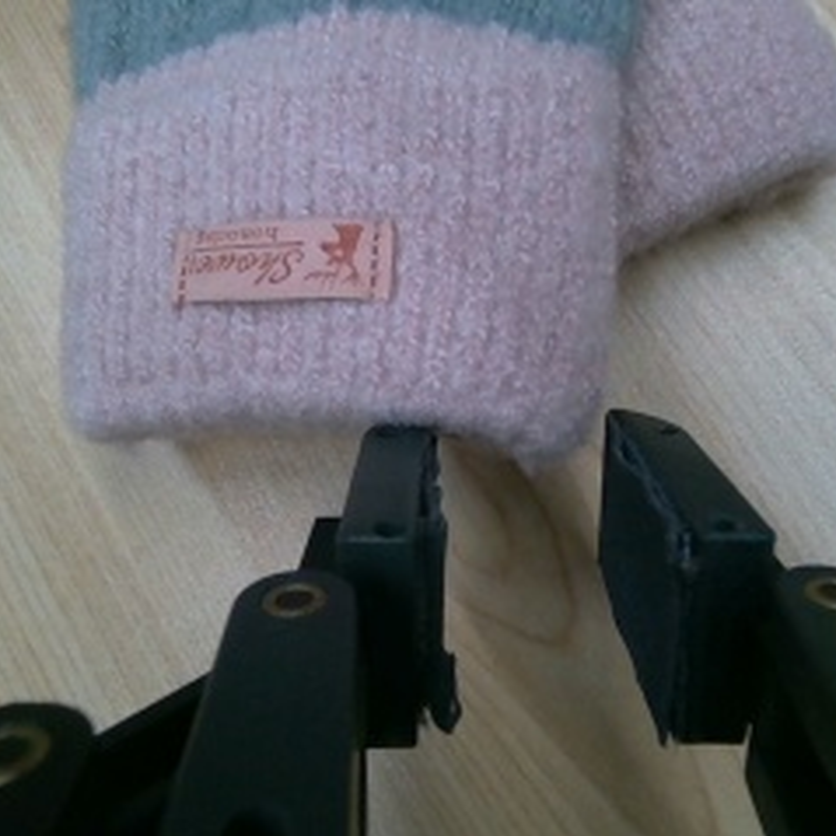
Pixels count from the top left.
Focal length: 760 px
The small pink label has a depth from the camera of 4.2 inches.
A ruler laid along the small pink label would read about 1.2 inches.
The breadth of the small pink label is about 0.4 inches.
From the viewpoint of this photo, the sock @ 400,117 is 4.2 inches away.
